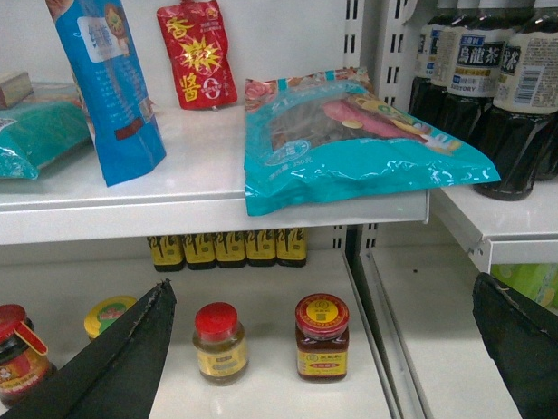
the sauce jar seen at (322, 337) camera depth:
45 cm.
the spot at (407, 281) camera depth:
69 cm.
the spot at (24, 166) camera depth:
33 cm.
